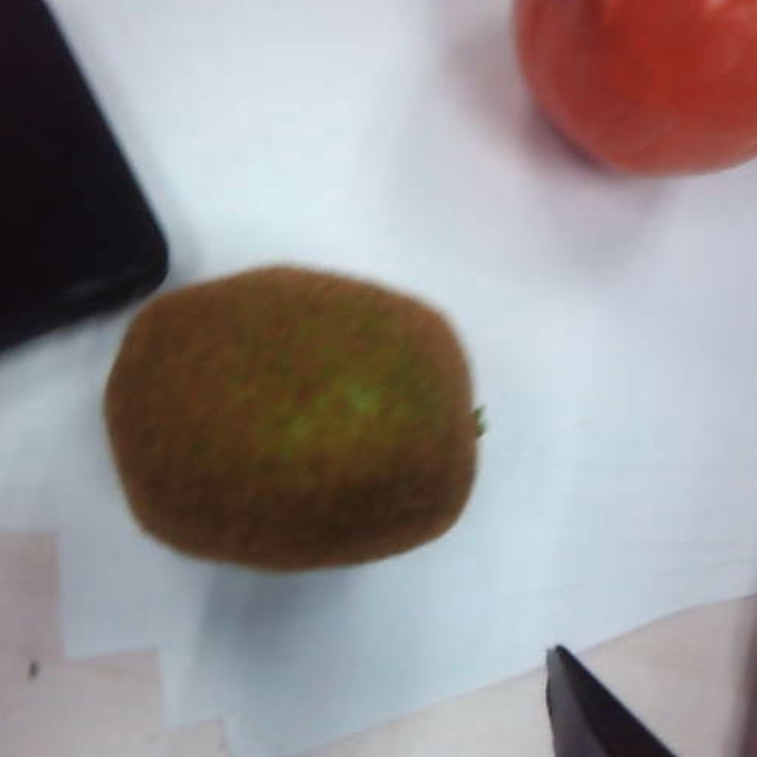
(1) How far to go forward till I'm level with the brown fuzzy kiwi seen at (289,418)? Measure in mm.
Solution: About 33 millimetres along the axis.
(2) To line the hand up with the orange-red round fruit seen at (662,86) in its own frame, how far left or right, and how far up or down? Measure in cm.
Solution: The alignment correction needed for the orange-red round fruit seen at (662,86) in the gripper frame is 7.0 centimetres right and 5.7 centimetres up.
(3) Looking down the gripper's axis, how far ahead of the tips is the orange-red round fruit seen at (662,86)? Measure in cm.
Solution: 8.6 centimetres more.
